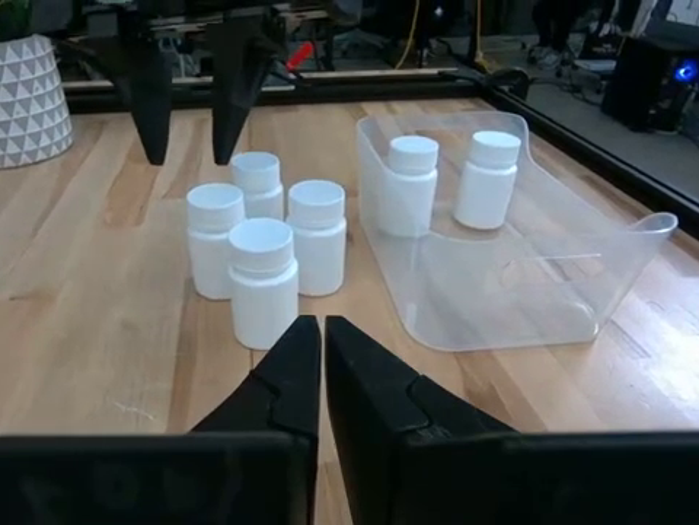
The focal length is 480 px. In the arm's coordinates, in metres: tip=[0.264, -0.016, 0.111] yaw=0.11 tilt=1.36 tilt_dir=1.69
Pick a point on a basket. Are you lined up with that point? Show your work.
Basket: pixel (551, 285)
Going straight down, the gripper lands: below the image
Gap right in the image ≈ 0.125 m
Gap up in the image ≈ 0.119 m
Image right, in the arm's axes = (cos(yaw), sin(yaw)) = (cos(0.11), sin(0.11)) = (0.994, 0.110)
Image up, in the arm's axes = (-sin(yaw), cos(yaw)) = (-0.110, 0.994)
Move = gap right * image right + gap up * image up = 0.125 * (0.994, 0.110) + 0.119 * (-0.110, 0.994) = (0.111, 0.132) m
Goal = tip + move = (0.264, -0.016) + (0.111, 0.132) = (0.375, 0.116) m
Length of the move = sqrt(0.111^2 + 0.132^2) = 0.172 m
Lined up (within 0.02 m)? 0.172 >= 0.02, so no
